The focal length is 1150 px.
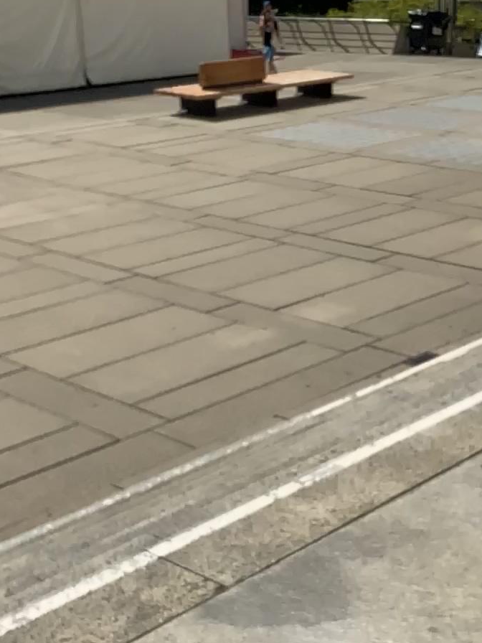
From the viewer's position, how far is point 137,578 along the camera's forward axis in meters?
3.03

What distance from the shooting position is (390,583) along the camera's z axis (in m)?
2.93

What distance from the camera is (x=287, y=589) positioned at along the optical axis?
9.64ft

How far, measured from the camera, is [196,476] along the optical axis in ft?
11.8

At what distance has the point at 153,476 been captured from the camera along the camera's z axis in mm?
3630

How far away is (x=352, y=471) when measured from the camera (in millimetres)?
3563

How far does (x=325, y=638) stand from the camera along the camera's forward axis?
2.70 m
